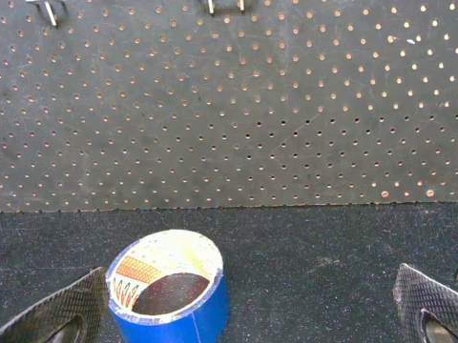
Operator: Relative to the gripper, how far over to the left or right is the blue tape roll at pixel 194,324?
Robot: 4.1 cm to the left
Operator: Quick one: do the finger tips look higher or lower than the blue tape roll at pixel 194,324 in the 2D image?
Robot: higher
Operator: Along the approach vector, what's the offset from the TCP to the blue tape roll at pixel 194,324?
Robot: about 6.6 cm
